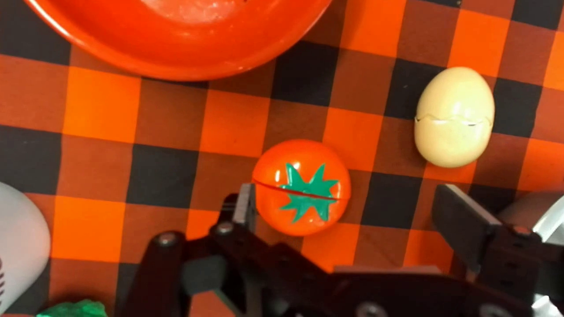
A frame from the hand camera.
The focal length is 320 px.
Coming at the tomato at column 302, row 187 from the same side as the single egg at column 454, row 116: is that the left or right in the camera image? right
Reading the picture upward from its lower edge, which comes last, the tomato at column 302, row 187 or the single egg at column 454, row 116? the single egg
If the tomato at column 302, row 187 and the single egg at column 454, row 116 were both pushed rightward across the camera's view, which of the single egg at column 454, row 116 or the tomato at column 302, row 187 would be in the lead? the single egg
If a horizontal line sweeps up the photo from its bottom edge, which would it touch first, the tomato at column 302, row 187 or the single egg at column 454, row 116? the tomato
